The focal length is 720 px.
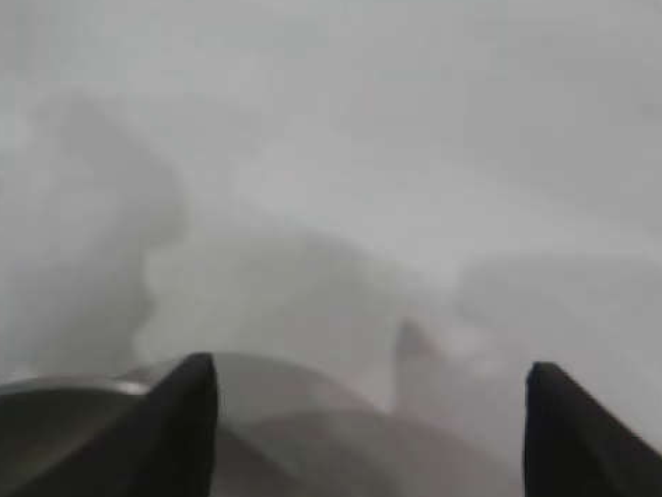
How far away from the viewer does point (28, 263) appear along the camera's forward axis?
1.190ft

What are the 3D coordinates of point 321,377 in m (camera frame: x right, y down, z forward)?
(-0.004, 0.057, 0.320)

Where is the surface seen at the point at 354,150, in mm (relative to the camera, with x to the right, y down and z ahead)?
(11, -47, 342)

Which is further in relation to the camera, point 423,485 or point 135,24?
point 135,24

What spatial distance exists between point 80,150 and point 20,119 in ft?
0.152

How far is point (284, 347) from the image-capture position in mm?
329

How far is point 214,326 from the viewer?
0.341 metres

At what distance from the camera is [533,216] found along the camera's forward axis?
30.7 cm

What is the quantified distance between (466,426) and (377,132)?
140 millimetres

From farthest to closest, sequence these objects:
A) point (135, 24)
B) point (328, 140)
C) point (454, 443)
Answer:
point (135, 24)
point (328, 140)
point (454, 443)

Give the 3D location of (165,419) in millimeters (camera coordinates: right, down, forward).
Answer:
(-22, 23, 99)

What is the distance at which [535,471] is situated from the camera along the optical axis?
0.113 meters

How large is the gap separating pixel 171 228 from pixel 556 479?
0.282 m

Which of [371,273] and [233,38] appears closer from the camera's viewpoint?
[371,273]

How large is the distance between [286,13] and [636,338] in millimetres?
234

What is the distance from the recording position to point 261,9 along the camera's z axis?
38.0 cm

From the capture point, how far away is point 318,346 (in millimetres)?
324

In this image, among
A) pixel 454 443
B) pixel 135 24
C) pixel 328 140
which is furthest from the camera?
pixel 135 24

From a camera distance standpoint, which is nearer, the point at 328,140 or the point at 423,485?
the point at 423,485

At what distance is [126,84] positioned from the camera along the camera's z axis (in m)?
0.395

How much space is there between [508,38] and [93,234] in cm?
22.1

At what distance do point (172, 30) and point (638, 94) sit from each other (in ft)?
0.800

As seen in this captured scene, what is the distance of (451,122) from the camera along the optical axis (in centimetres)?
33.0
